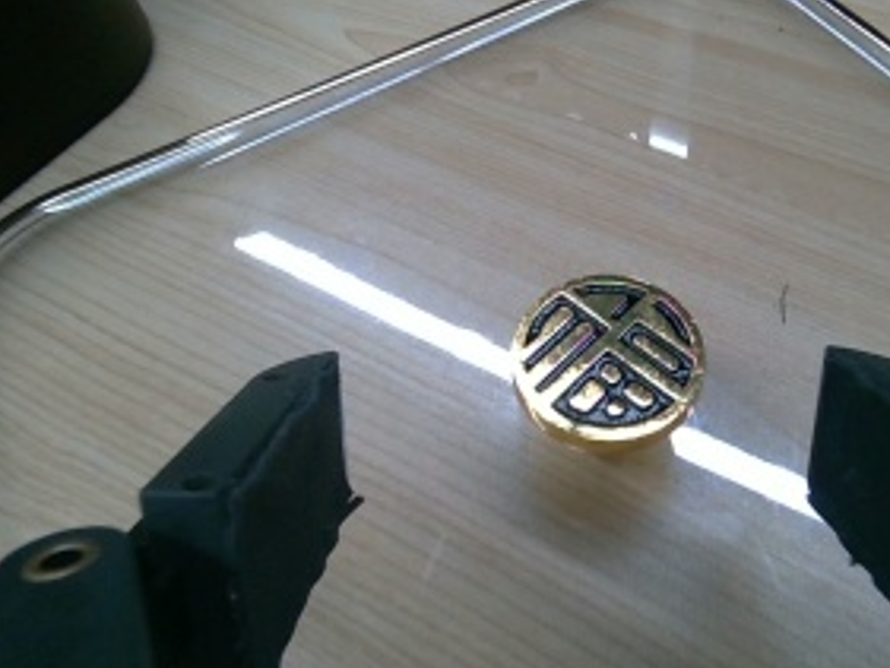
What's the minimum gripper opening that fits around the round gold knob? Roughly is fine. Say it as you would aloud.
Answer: Three centimetres
